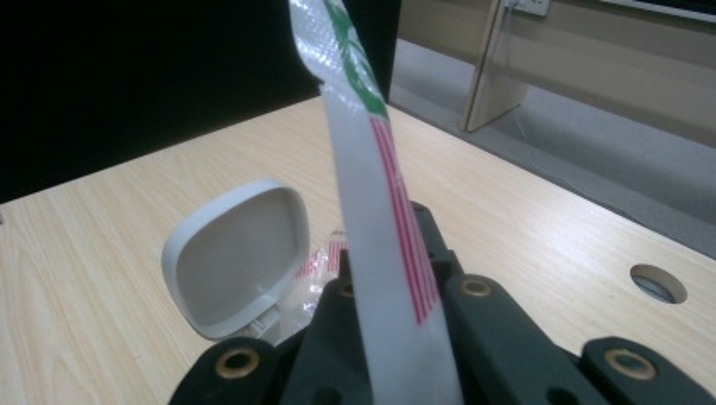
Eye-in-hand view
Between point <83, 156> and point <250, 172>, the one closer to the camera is point <250, 172>.
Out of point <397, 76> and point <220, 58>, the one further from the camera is point <397, 76>.
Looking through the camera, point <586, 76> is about 59 in away.
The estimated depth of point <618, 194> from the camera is 65 in.
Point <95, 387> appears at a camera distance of 10 in.
